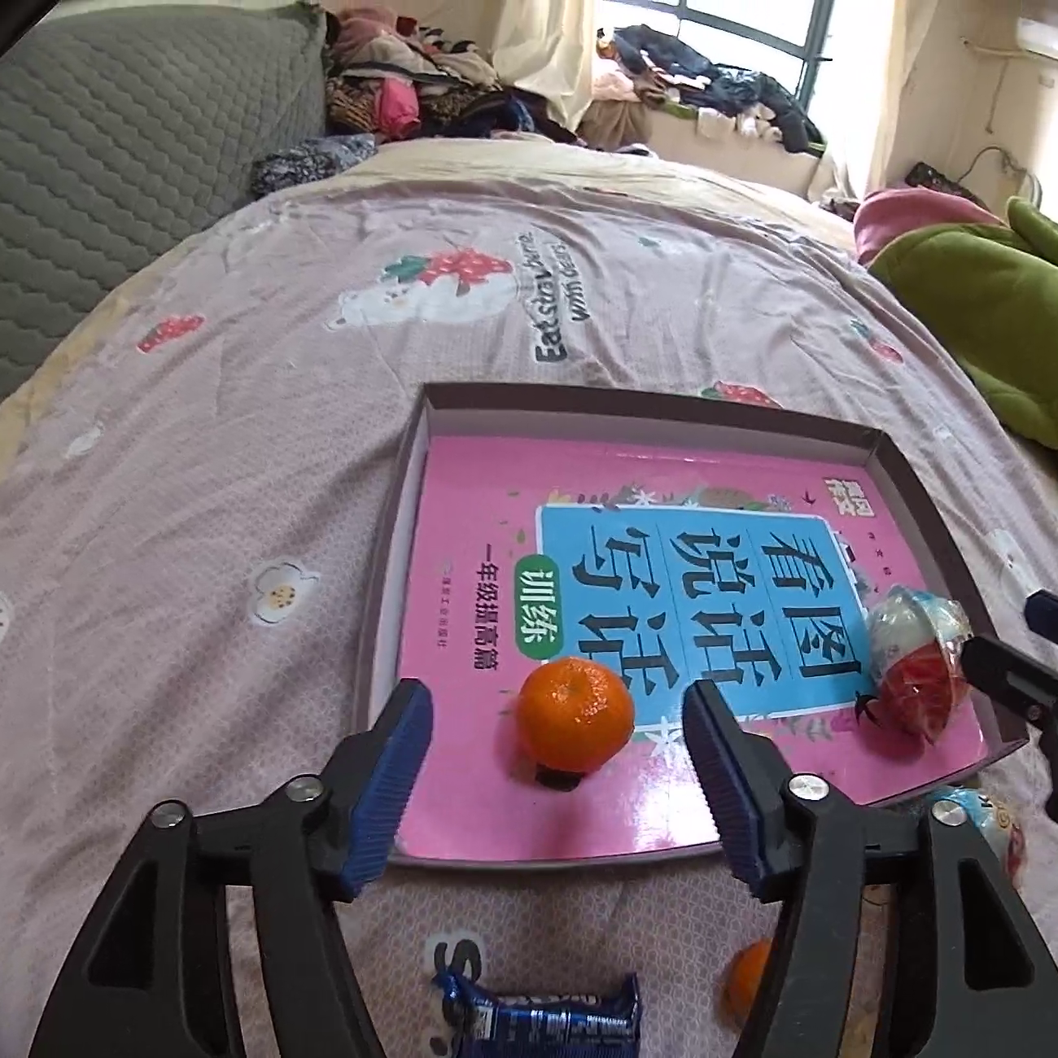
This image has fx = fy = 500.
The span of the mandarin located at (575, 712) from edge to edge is 1.6 inches.
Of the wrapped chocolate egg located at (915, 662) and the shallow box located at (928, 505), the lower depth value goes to the wrapped chocolate egg.
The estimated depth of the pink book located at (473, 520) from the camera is 9.2 inches.
